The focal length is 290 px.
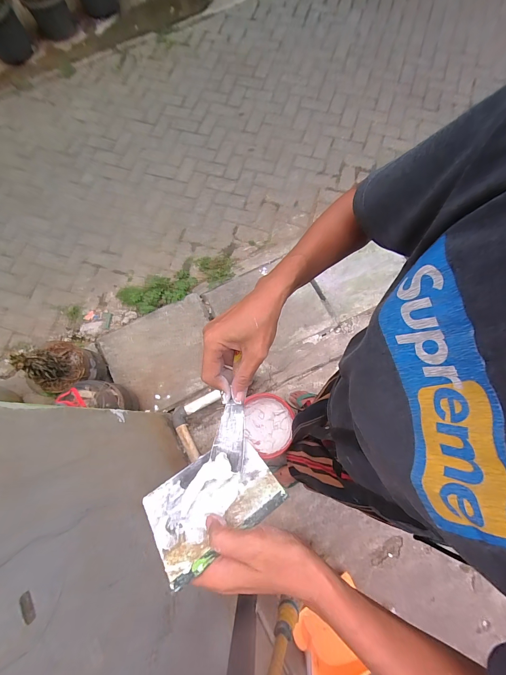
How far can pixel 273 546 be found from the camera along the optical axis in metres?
0.23

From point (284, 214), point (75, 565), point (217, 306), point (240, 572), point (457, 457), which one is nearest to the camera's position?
point (457, 457)

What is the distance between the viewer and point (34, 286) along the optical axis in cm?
160.8

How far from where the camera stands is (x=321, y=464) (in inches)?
27.73

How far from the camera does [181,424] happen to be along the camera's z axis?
1.22 meters

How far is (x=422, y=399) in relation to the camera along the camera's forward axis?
9.59 inches

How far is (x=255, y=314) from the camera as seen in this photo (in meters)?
0.30

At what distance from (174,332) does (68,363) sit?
46.7cm

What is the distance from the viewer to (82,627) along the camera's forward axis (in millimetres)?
418

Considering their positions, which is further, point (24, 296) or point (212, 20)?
point (212, 20)

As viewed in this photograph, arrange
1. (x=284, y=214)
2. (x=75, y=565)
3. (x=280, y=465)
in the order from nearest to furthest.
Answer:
(x=75, y=565) → (x=280, y=465) → (x=284, y=214)

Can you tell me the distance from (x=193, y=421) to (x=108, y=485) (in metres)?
0.64

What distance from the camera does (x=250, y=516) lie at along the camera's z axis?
257 millimetres

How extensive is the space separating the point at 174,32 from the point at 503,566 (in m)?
2.82

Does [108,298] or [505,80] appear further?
[505,80]

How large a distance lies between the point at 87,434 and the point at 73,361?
573mm

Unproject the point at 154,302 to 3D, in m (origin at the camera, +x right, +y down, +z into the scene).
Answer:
(-0.500, -0.178, 1.468)

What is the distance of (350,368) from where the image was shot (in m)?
0.32

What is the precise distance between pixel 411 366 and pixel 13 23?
2.89 metres

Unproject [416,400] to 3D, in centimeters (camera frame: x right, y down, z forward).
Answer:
(14.0, 5.4, 24.9)

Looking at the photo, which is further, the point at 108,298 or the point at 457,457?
the point at 108,298

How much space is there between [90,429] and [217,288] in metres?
0.94

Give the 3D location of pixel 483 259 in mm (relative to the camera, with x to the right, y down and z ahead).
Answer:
(151, -51, 191)
